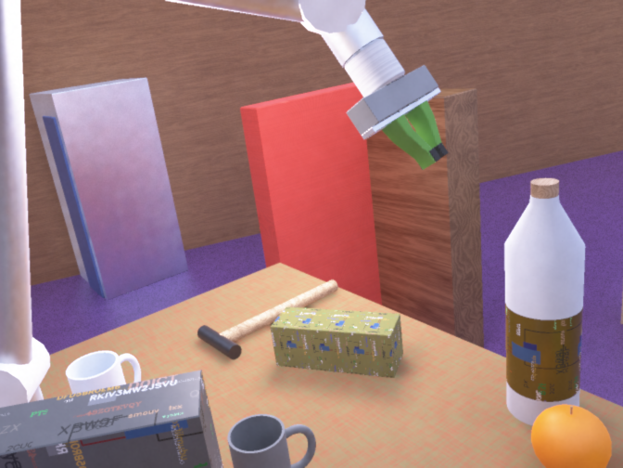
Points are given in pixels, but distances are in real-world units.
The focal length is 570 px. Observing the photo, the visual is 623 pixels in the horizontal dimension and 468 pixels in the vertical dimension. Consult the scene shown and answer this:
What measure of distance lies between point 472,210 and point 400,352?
3.952 ft

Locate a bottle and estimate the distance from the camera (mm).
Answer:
[543, 306], 672 mm

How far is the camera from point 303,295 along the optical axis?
3.659 feet

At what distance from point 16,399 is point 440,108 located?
152.1cm

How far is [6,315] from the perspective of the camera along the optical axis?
621 mm

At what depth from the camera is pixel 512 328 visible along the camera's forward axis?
2.343 ft

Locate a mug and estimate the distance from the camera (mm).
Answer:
(263, 436), 684 mm

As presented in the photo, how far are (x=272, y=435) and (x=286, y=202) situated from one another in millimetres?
1341

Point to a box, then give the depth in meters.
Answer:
(338, 341), 0.876 meters

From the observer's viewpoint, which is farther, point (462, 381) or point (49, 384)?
point (49, 384)

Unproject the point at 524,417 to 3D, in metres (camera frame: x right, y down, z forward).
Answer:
(0.274, 0.236, 0.740)

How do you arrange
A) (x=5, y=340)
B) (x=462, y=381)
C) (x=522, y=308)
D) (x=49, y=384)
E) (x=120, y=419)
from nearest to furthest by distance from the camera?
(x=120, y=419) → (x=5, y=340) → (x=522, y=308) → (x=462, y=381) → (x=49, y=384)

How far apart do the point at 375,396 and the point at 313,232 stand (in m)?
1.273

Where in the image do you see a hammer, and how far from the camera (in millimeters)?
(260, 321), 1047 millimeters

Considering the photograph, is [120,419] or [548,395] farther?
[548,395]

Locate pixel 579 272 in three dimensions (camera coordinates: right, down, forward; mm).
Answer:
(310, 44, 666)

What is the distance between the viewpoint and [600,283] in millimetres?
2649

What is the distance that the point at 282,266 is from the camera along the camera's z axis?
1.336m

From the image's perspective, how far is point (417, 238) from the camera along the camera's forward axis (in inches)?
82.19

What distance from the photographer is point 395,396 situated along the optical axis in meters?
0.823

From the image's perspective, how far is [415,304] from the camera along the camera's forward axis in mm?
2207
